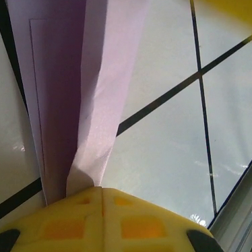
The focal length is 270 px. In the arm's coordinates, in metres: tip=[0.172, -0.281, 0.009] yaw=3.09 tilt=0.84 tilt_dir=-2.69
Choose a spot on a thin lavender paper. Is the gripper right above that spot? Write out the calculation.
Thin lavender paper: pixel (83, 76)
Where the gripper would land: (93, 199)
Gap right in the picture ~ -0.008 m
Gap up in the picture ~ 0.044 m
Picture right, in the arm's axes = (cos(yaw), sin(yaw)) = (cos(3.09), sin(3.09)) = (-0.999, 0.052)
Picture up, in the arm's axes = (-sin(yaw), cos(yaw)) = (-0.052, -0.999)
Move = gap right * picture right + gap up * picture up = -0.008 * (-0.999, 0.052) + 0.044 * (-0.052, -0.999) = (0.006, -0.044) m
New position = tip + move = (0.172, -0.281) + (0.006, -0.044) = (0.178, -0.325) m
Distance to move = sqrt(0.006**2 + (-0.044)**2) = 0.044 m
Lined up (within 0.02 m)? 0.044 >= 0.02, so no
